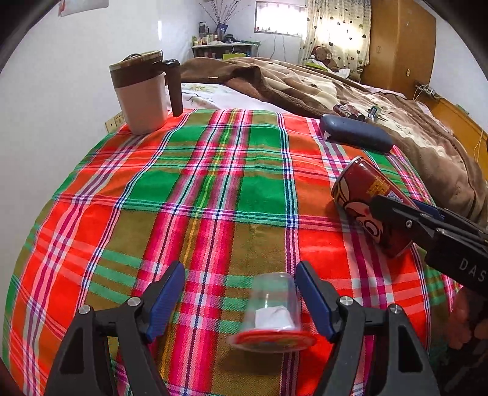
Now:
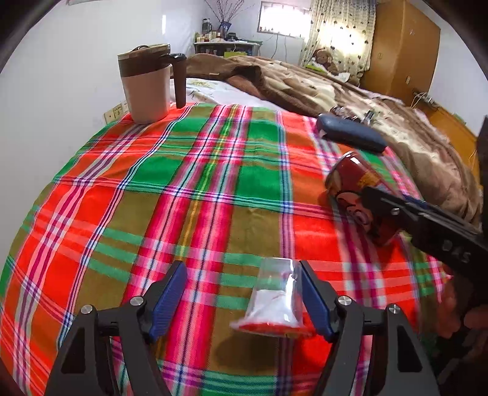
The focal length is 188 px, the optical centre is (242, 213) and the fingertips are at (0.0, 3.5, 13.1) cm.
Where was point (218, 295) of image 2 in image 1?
[219, 320]
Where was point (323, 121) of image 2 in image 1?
[326, 122]
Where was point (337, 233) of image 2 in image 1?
[346, 247]
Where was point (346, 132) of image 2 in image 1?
[351, 132]
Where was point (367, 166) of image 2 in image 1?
[376, 172]
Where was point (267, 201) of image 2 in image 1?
[270, 216]
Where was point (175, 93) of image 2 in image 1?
[171, 101]
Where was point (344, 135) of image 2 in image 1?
[349, 136]
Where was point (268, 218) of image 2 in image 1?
[272, 235]
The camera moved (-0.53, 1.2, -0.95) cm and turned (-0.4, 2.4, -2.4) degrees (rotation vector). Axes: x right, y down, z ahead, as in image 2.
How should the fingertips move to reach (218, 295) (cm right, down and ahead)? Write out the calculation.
In image 1: (219, 320)
Lens distortion: too large to triangulate
Depth ~ 11.1 cm
Right of the camera ~ -1.5 cm
Down from the camera ~ 5.2 cm
From the fingertips = (right, down, depth) - fingertips = (-1.5, 5.2, 11.1) - (0.0, 3.5, 13.1) = (-1.5, 1.7, -2.0) cm
Would closing now pinch that exact spot? maybe
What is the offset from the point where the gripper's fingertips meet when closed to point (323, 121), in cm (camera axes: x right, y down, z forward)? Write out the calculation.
In image 1: (326, 122)
Lens distortion: too large to triangulate
Depth ~ 25.3 cm
Right of the camera ~ 12.8 cm
Down from the camera ~ -14.7 cm
From the fingertips = (right, down, depth) - fingertips = (12.8, -14.7, 25.3) - (0.0, 3.5, 13.1) = (12.8, -18.2, 12.2) cm
Would closing now pinch that exact spot? no
